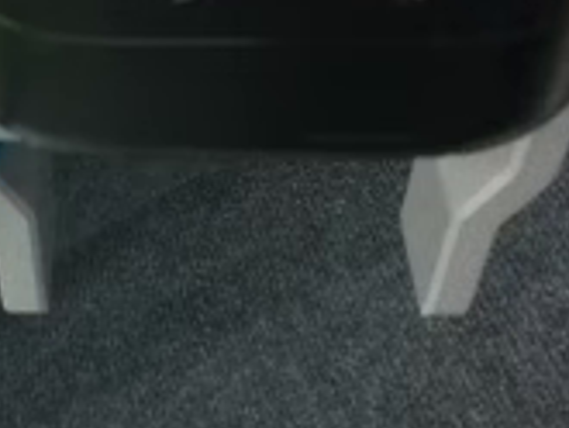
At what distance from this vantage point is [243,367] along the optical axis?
48.8 centimetres

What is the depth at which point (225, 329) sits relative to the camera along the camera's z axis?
19.77 inches

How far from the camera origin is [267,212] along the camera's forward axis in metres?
0.537

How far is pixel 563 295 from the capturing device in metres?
0.469

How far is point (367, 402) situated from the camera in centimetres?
46.5

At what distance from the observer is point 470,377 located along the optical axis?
460 mm

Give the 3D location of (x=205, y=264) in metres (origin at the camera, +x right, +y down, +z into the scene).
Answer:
(-0.040, 0.025, 0.531)

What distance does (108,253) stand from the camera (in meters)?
0.568

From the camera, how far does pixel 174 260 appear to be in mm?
541

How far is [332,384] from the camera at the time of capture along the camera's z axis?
472 mm

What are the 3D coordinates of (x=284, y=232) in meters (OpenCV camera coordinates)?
(0.000, 0.009, 0.525)
